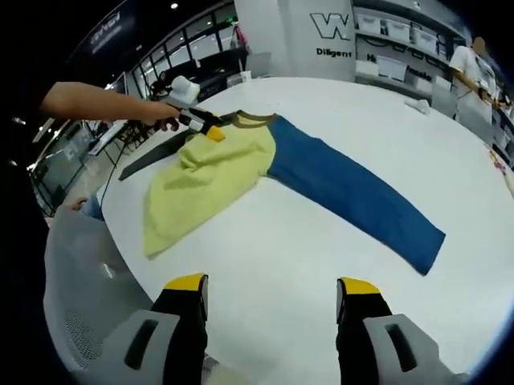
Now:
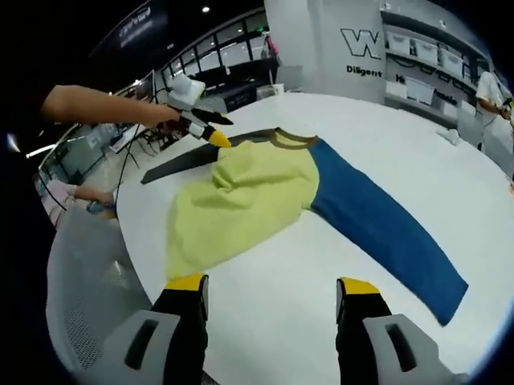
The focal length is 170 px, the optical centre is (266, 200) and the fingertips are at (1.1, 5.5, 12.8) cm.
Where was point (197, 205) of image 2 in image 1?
[167, 189]
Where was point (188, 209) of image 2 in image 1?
[160, 194]
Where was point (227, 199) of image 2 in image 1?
[192, 177]
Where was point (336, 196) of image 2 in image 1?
[292, 163]
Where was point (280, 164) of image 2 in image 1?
[240, 142]
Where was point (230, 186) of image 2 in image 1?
[194, 166]
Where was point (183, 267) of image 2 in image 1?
[158, 242]
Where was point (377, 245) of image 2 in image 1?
[337, 200]
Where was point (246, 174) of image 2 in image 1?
[209, 154]
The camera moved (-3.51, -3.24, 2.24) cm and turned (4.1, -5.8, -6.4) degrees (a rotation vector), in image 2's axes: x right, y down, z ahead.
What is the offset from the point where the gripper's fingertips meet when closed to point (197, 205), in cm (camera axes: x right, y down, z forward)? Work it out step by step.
In image 1: (167, 189)
Lens distortion: too large to triangulate
Depth ≈ 30.5 cm
Right of the camera ≈ -13.2 cm
Down from the camera ≈ 0.9 cm
From the fingertips = (right, down, depth) − fingertips = (-13.2, 0.9, 30.5) − (1.1, 5.5, 12.8) = (-14.3, -4.6, 17.7) cm
Between the fingers? no
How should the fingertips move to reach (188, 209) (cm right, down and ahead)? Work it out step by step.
In image 1: (160, 194)
Lens distortion: too large to triangulate
Depth ≈ 30.1 cm
Right of the camera ≈ -15.0 cm
Down from the camera ≈ 1.7 cm
From the fingertips = (right, down, depth) − fingertips = (-15.0, 1.7, 30.1) − (1.1, 5.5, 12.8) = (-16.1, -3.8, 17.3) cm
Between the fingers? no
